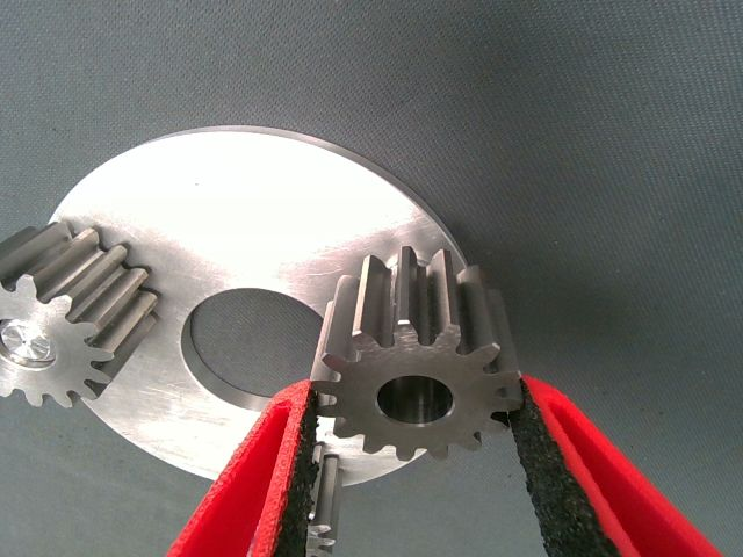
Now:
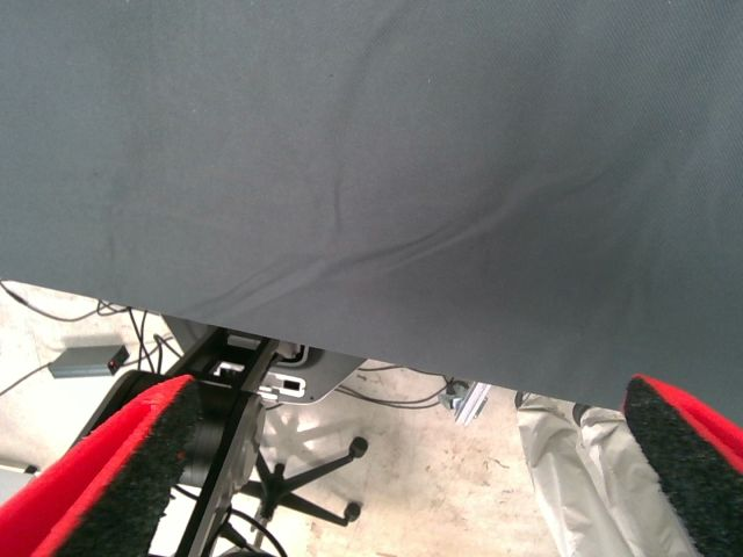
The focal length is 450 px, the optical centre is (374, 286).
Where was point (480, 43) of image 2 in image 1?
out of view
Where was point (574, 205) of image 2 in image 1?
out of view
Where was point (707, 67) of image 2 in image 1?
out of view
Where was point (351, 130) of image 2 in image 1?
out of view
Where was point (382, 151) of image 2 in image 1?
out of view
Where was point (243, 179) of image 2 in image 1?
out of view
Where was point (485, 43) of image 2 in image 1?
out of view
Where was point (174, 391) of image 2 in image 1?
on the gripper
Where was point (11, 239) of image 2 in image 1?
out of view
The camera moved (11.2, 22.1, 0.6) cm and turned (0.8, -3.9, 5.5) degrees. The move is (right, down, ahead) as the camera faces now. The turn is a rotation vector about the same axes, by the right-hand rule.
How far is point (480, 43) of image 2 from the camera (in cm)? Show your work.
In image 1: out of view, so can't triangulate
Depth ≈ 18.4 cm
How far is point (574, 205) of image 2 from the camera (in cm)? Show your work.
In image 1: out of view, so can't triangulate
Depth ≈ 21.6 cm
